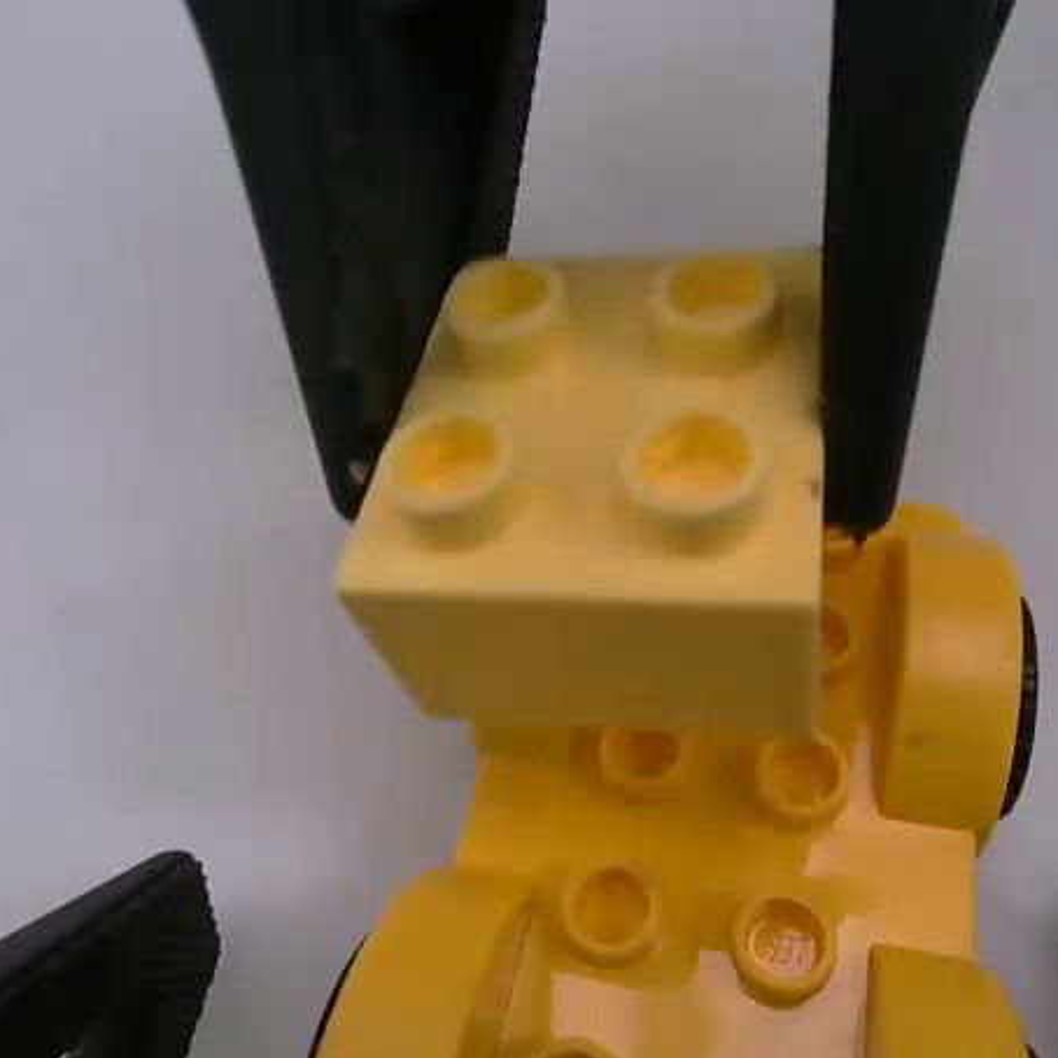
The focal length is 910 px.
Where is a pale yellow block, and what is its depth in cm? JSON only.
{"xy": [579, 662], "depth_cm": 6.5}
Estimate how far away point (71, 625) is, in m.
0.136
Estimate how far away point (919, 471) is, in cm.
14.2
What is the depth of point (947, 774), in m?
0.080
